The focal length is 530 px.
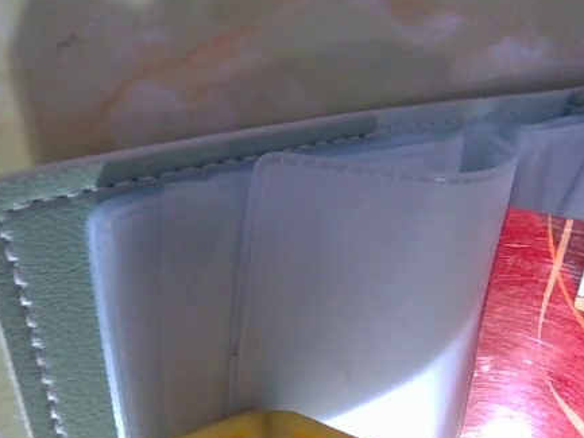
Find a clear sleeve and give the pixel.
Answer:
[356, 282]

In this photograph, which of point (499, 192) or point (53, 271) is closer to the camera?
point (53, 271)

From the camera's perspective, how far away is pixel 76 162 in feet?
0.21

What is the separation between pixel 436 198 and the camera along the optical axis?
8.8 cm

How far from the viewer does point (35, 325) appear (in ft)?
0.22

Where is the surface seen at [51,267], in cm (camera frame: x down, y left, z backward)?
(0.6, 3.1, -6.5)

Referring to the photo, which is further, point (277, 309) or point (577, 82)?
point (577, 82)

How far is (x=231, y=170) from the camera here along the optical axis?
0.07 metres

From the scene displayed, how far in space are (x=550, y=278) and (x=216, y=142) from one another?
0.207 feet

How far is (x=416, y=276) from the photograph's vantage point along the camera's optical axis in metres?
0.09

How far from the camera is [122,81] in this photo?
0.216ft

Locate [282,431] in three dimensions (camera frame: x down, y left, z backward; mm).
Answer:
(33, 1, -80)

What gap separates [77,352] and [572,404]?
0.08m

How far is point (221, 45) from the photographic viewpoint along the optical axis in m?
0.07

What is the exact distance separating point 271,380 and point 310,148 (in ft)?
0.13

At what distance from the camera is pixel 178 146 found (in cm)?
7.1

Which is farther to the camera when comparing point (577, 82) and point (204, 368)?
point (577, 82)

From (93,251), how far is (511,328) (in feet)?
0.25
